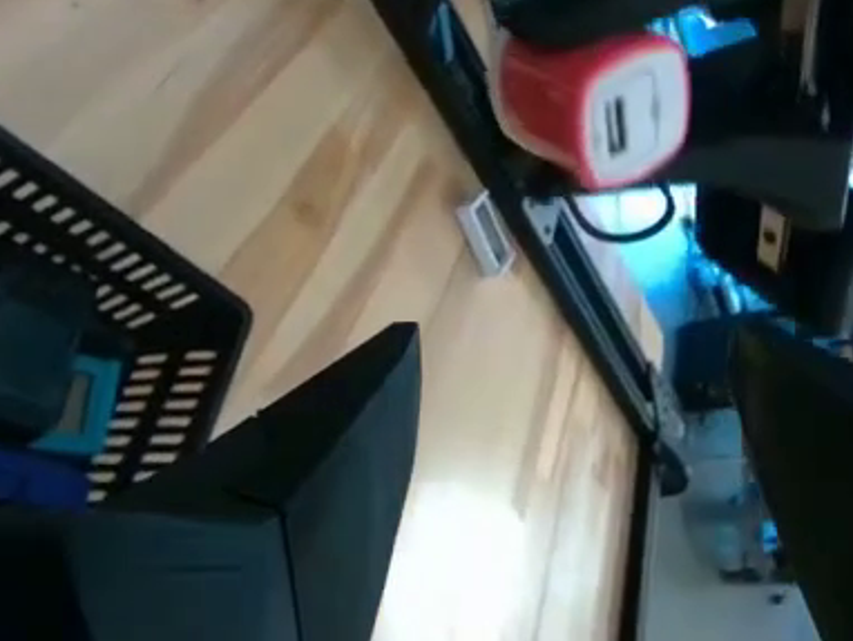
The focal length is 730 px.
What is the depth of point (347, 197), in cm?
44.7
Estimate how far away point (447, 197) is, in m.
0.550
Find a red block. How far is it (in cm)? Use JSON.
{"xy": [592, 108], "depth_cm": 13.9}
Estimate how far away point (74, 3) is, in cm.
31.2
